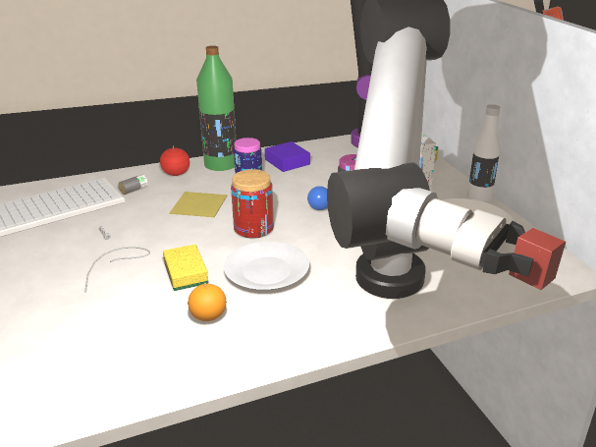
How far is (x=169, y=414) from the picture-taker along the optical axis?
3.054 feet

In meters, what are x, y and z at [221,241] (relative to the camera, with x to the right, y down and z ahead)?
(-0.163, 0.038, 1.335)

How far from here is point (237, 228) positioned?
4.403 feet

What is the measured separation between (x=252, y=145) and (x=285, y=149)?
0.628ft

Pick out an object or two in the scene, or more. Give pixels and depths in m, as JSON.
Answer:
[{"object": "keyboard", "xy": [30, 212], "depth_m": 1.414}, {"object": "jar", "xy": [252, 203], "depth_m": 1.294}, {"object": "sponge", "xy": [185, 267], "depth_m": 1.196}, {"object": "block", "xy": [541, 255], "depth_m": 0.701}]

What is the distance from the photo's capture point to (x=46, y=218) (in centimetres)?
139.8

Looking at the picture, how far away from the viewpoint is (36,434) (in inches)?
35.36

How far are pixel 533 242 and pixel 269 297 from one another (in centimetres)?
57.3

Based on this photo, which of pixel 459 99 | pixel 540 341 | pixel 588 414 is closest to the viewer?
pixel 588 414

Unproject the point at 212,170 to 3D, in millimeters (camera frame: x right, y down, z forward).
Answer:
(-223, -139, 1636)

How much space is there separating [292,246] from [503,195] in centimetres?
58.4

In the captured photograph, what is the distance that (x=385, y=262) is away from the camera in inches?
45.14

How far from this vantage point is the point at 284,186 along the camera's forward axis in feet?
5.10

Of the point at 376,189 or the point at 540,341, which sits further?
the point at 540,341

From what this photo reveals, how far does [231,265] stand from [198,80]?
541 millimetres

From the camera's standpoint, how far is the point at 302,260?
4.065 feet

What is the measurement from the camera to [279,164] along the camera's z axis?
1.63 meters
